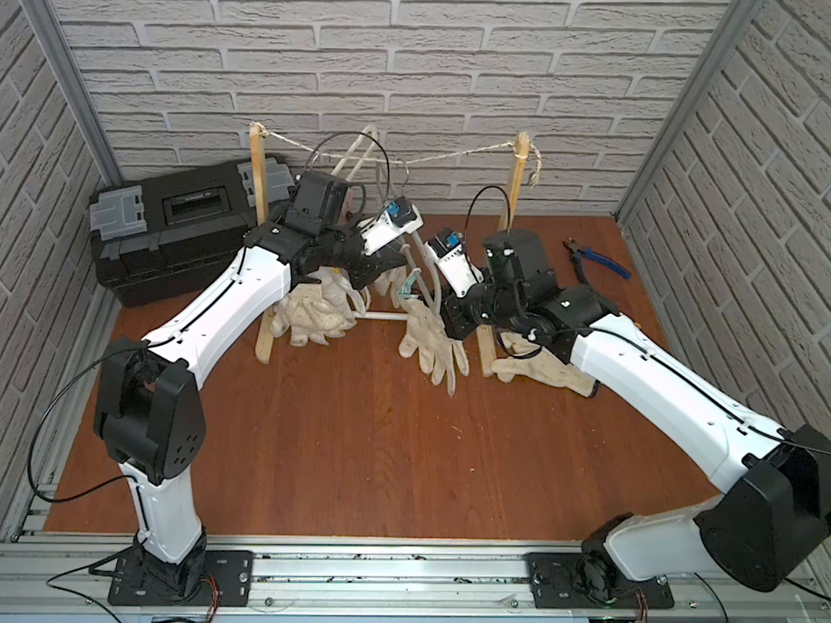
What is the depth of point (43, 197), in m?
0.92
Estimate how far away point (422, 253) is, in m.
0.70
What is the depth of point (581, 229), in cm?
121.5
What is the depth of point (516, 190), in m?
0.74
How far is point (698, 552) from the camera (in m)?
0.51
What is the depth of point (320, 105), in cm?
105.6
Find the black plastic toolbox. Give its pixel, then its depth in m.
(165, 241), 0.950 m
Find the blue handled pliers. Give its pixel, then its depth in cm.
(577, 253), 114.0 cm
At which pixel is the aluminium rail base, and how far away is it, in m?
(405, 614), 0.727 m
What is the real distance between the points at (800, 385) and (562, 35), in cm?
68.5
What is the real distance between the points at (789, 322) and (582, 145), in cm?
50.9
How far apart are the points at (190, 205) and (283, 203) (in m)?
0.18
